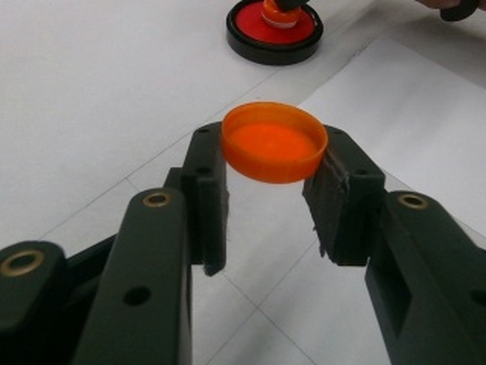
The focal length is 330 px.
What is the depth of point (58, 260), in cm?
6.2
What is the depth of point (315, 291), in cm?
14.1
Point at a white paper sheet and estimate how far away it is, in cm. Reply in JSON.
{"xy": [471, 149], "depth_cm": 19.0}
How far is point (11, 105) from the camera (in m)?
0.19
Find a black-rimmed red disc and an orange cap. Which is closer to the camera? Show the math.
Black-rimmed red disc: at (268, 44), depth ≈ 21.5 cm
Orange cap: at (274, 137), depth ≈ 11.0 cm
Comparison: 11.0 < 21.5
Answer: orange cap
